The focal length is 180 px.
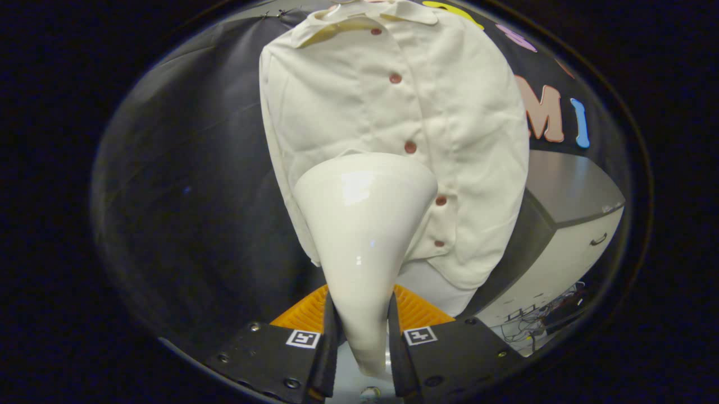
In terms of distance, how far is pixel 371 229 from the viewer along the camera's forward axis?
0.10m

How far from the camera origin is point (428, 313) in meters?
0.08
